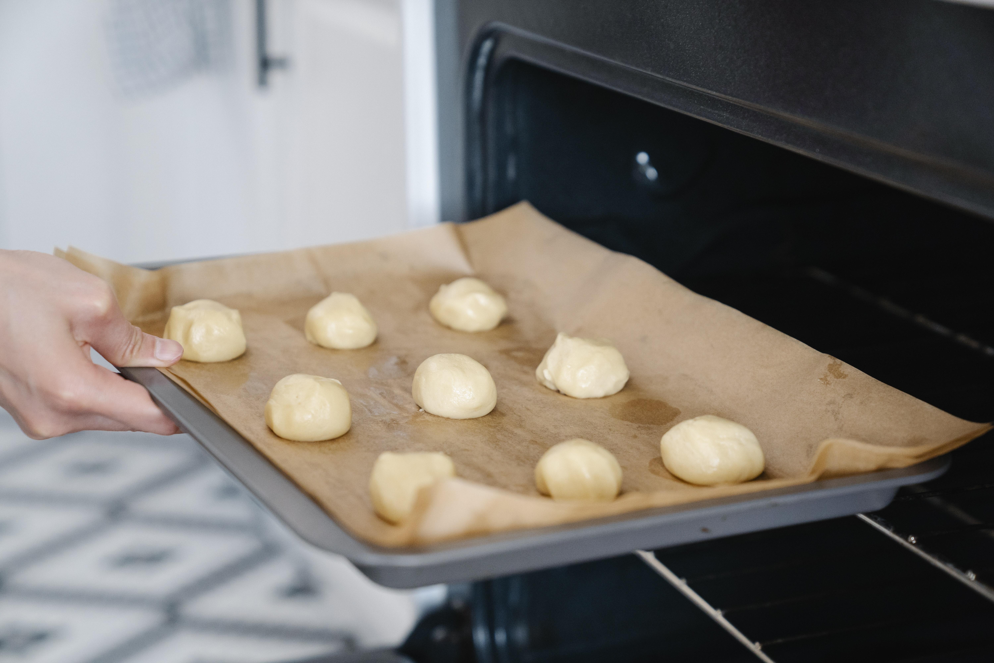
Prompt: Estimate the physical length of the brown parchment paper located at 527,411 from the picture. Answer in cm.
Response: 48.9 cm

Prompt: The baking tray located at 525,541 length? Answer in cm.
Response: 32.5 cm

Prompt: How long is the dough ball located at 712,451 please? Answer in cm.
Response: 4.8 cm

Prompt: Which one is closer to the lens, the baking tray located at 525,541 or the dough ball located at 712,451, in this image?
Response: The baking tray

